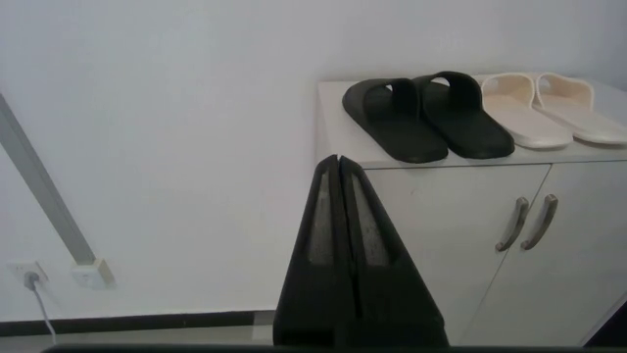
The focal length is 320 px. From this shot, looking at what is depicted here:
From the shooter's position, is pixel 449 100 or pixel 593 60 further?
pixel 593 60

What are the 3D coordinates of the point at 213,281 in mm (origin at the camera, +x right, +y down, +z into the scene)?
(-255, 265, 819)

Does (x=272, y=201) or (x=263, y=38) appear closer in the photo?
(x=263, y=38)

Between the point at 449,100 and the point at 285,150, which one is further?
the point at 285,150

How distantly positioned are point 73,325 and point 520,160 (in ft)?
3.627

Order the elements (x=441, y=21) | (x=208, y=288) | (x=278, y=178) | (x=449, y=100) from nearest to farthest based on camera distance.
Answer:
(x=449, y=100) → (x=441, y=21) → (x=278, y=178) → (x=208, y=288)

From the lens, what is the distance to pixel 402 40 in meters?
0.535

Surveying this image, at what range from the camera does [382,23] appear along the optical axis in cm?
51.8

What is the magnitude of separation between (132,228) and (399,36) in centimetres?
66.9

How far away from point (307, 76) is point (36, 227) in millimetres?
664

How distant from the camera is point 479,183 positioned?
35.5 cm

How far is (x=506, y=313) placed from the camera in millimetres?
528

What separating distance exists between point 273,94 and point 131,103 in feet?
0.813

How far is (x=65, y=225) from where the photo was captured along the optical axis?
0.669 metres

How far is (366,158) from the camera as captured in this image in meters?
0.325

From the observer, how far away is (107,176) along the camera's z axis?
0.624 meters

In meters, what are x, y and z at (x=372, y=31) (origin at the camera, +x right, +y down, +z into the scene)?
(0.101, -0.245, 0.524)

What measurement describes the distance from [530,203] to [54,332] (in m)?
1.144

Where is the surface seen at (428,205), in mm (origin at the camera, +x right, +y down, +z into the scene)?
(135, 30, 366)

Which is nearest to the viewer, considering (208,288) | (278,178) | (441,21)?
(441,21)

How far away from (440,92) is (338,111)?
0.144 m

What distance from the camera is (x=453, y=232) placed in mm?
397

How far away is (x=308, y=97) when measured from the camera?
0.570 metres
